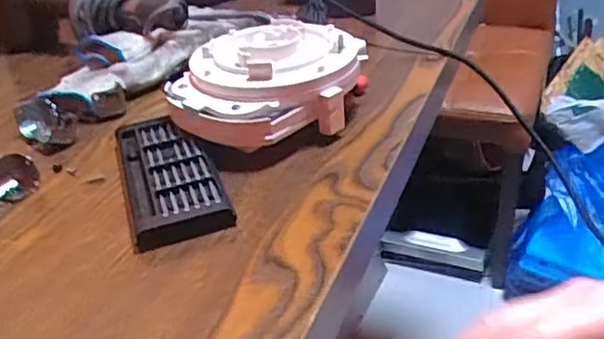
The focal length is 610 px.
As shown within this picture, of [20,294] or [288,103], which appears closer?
[20,294]

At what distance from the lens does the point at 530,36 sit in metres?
1.282

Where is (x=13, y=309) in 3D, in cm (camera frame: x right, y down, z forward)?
(-16.4, 8.0, 34.9)

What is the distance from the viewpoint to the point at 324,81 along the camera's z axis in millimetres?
457

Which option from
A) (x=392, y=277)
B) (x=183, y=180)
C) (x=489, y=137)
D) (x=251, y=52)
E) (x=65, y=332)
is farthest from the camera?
(x=392, y=277)

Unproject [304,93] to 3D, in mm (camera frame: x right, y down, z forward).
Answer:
(2, -57, 456)

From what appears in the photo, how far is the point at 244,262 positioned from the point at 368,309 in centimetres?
97.4

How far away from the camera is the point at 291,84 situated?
45.2 centimetres

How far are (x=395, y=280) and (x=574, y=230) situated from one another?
388 millimetres

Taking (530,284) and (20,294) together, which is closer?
(20,294)

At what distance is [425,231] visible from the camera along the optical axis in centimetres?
142.9

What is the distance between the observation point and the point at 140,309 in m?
0.343

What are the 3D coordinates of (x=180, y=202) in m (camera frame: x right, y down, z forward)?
(-0.080, 0.022, 0.404)

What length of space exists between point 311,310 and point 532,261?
0.961 m

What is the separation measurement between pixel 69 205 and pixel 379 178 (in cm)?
22.1

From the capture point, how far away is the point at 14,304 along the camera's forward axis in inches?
13.88

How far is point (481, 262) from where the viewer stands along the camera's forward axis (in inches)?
52.76

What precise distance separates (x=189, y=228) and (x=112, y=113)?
203 millimetres

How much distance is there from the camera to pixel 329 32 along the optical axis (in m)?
0.525

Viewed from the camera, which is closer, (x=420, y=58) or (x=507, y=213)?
(x=420, y=58)

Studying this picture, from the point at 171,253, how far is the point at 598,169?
1041 mm

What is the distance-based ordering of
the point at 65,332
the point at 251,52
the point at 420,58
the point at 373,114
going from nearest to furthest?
the point at 65,332, the point at 251,52, the point at 373,114, the point at 420,58

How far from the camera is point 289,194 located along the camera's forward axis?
0.423 m
